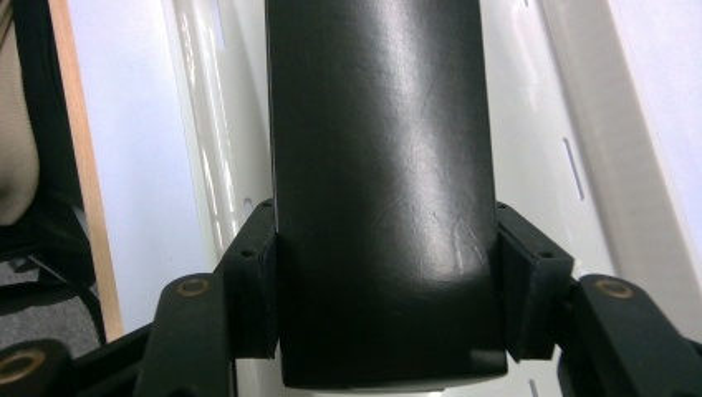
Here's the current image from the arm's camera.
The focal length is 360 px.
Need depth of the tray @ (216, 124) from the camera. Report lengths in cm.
18.2

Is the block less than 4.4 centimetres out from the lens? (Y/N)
N

